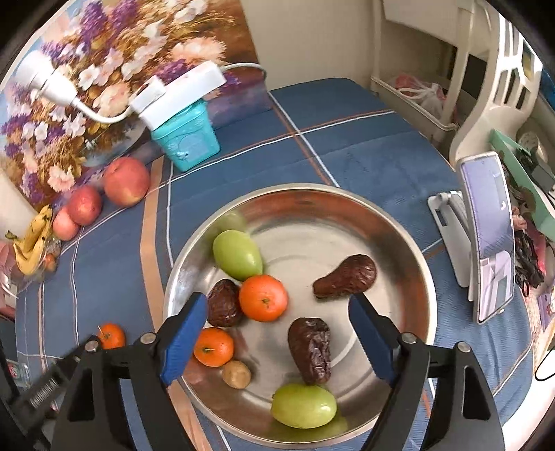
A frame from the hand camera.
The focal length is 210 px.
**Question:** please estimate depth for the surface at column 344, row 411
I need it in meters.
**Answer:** 0.120

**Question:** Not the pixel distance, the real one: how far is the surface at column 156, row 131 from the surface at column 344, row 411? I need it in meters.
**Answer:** 0.348

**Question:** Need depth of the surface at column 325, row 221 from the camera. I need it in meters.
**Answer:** 0.196

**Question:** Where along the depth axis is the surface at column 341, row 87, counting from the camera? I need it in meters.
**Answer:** 0.321

